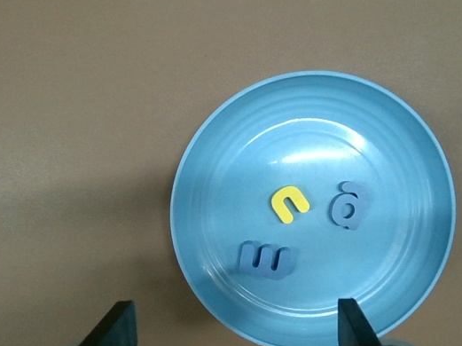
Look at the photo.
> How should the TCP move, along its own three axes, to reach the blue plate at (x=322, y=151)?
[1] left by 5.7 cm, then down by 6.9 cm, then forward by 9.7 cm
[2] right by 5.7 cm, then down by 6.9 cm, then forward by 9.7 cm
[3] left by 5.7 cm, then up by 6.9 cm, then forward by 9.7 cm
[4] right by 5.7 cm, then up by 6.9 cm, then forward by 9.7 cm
4
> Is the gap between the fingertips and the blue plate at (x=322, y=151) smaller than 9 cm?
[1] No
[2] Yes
1
